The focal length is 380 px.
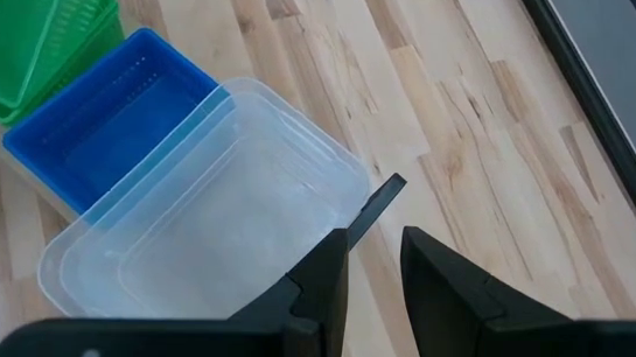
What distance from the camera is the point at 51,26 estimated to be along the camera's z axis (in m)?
0.347

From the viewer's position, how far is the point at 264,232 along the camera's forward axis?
382 millimetres

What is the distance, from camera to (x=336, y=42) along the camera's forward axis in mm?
503

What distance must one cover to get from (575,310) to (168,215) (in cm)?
45.3

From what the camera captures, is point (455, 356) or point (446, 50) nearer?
point (455, 356)

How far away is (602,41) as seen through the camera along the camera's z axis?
1.641 m

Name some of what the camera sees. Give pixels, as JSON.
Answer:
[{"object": "clear baskets", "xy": [214, 230]}]

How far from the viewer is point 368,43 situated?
50.5 cm

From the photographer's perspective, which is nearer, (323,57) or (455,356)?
(455,356)

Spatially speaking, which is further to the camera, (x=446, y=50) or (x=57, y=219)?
(x=446, y=50)

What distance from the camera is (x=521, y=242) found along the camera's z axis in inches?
17.27

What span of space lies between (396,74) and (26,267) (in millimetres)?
472

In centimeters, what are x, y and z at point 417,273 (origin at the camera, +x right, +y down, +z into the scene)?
(2.3, 2.2, 8.7)

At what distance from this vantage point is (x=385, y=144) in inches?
18.29

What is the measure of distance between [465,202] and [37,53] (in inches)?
17.90

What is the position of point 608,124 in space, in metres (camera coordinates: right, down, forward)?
(0.384, -0.072, 0.477)

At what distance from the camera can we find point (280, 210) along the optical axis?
0.390 m

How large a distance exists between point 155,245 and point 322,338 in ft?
1.061
